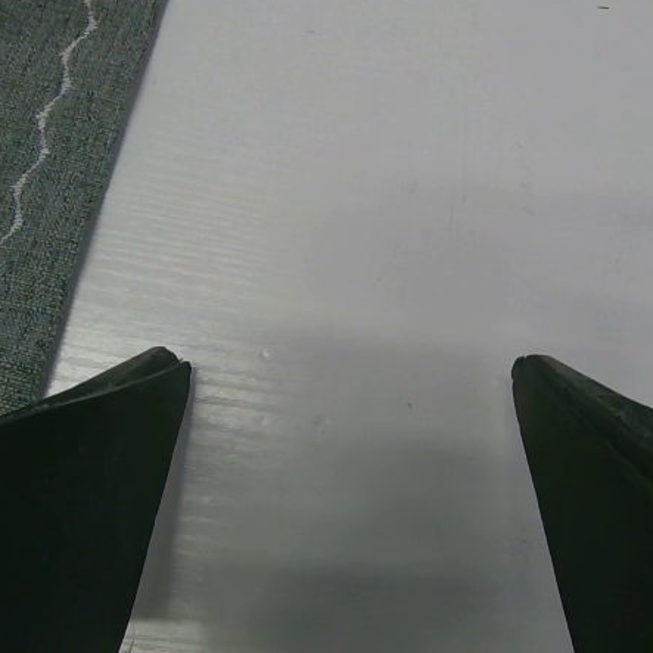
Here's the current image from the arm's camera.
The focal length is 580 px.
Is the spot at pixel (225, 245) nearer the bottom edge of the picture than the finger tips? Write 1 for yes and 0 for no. 0.
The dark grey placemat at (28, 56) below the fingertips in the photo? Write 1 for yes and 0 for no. 0.
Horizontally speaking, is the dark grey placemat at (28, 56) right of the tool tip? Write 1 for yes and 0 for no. 0
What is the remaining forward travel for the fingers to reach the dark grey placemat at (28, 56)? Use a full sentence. The approach depth from the fingertips to the dark grey placemat at (28, 56) is about 82 mm.
